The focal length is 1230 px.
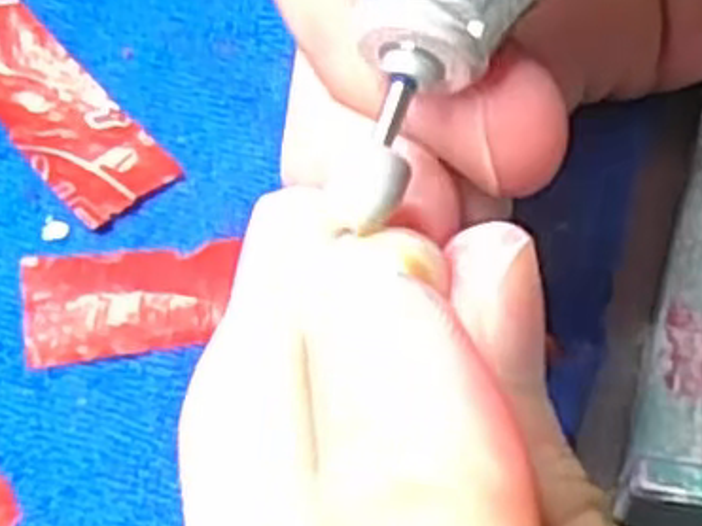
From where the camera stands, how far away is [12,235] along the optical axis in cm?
17.6

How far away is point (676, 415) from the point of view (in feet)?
0.513

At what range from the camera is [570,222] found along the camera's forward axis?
175 mm

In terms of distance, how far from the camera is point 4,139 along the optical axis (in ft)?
0.596

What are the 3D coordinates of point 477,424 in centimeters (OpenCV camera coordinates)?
(0.9, 1.1, 8.6)

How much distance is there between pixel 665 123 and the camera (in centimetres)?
18.1

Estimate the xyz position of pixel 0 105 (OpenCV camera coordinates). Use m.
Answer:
(-0.053, -0.024, 0.183)

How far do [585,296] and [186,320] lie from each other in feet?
0.179

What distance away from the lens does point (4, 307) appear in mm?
170

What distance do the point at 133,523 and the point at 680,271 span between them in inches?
3.10

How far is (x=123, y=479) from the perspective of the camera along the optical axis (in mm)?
159

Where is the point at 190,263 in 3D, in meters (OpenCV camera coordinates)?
(-0.023, 0.000, 0.172)

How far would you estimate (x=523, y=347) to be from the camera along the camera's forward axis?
0.349 feet

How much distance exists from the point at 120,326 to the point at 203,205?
22mm

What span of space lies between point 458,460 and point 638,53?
103 mm

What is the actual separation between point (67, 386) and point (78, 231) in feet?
0.076

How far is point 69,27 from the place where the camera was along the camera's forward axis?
0.194 metres
